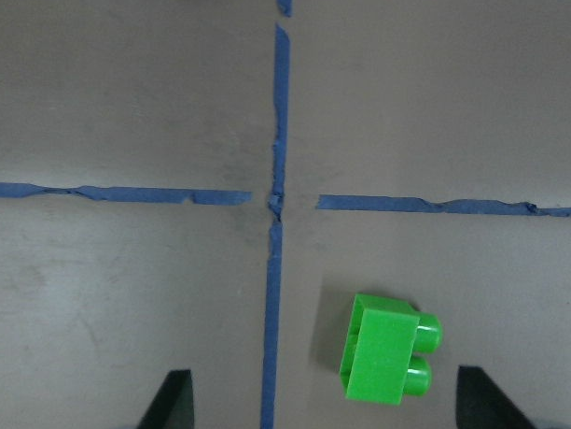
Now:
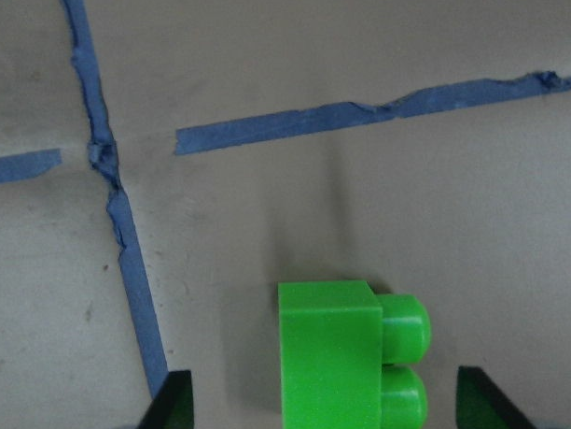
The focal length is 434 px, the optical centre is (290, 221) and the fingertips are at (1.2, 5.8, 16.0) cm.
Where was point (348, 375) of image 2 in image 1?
[392, 354]
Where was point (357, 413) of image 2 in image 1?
[393, 377]
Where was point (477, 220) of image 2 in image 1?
[477, 278]
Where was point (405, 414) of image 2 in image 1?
[417, 384]
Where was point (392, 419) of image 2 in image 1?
[409, 385]
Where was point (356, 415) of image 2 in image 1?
[392, 378]
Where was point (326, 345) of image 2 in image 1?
[385, 333]
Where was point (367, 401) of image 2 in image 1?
[399, 371]
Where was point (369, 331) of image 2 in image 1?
[409, 330]
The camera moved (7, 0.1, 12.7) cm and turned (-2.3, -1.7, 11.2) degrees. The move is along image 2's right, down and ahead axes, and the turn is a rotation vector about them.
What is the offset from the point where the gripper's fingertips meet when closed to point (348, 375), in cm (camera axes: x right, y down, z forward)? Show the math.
Match in image 1: (392, 354)
Lens distortion: small
Corrected for the turn = (392, 354) rotated by (2.3, 1.7, -11.2) degrees = (427, 313)
Parallax in x = 427 - 348 = 79 px
Pixels from centre = 427 - 290 = 137 px
Depth = (focal length * move right - pixels from centre * move ahead) / parallax = (434 * 7 - 137 * 12.7) / 79 = (3038 - 1739.9) / 79 = 1298.1 / 79 = 16.4 cm
Right of the camera = (x - centre x) * depth / focal length = (348 - 290) * 16.4 / 434 = 2.2 cm
Down from the camera = (y - centre y) * depth / focal length = (375 - 221) * 16.4 / 434 = 5.8 cm
Offset = (right, down, depth) - fingertips = (2.2, 5.8, 16.4) - (1.2, 5.8, 16.0) = (1.0, 0.0, 0.4) cm
Between the fingers? yes
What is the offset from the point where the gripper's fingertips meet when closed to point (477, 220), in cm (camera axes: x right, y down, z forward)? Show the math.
Match in image 1: (477, 278)
Lens distortion: small
Corrected for the turn = (477, 278) rotated by (2.3, 1.7, -11.2) degrees = (498, 222)
Parallax in x = 498 - 477 = 21 px
Pixels from centre = 498 - 290 = 208 px
Depth = (focal length * move right - pixels from centre * move ahead) / parallax = (434 * 7 - 208 * 12.7) / 21 = (3038 - 2641.6) / 21 = 396.4 / 21 = 18.9 cm
Right of the camera = (x - centre x) * depth / focal length = (477 - 290) * 18.9 / 434 = 8.1 cm
Down from the camera = (y - centre y) * depth / focal length = (220 - 221) * 18.9 / 434 = 0.0 cm
Offset = (right, down, depth) - fingertips = (8.1, 0.0, 18.9) - (1.2, 5.8, 16.0) = (6.9, -5.8, 2.9) cm
Between the fingers? no
